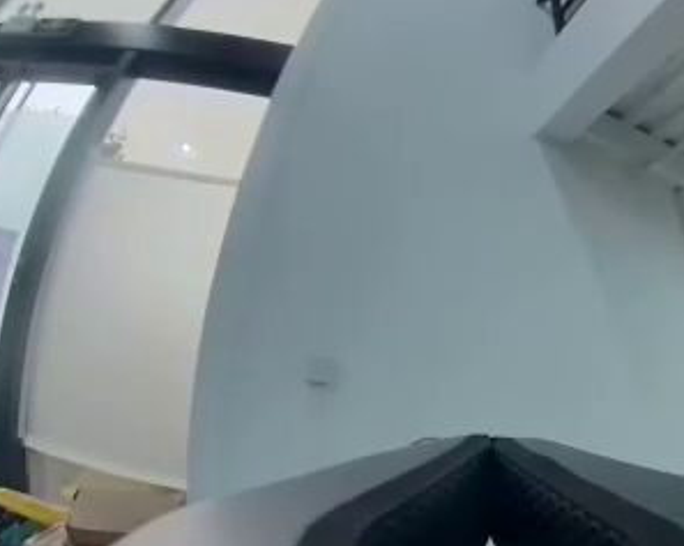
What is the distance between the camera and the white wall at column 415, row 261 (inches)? Approximately 47.8 inches.
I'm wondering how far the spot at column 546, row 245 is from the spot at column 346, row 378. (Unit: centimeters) Best guess: 96.3 centimeters.
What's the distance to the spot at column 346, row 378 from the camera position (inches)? 43.2 inches, roughly.
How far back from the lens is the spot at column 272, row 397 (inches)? It's 42.2 inches away.
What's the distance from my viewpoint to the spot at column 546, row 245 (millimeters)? Maybe 1271 millimeters.
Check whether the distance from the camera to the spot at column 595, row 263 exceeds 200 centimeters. No.
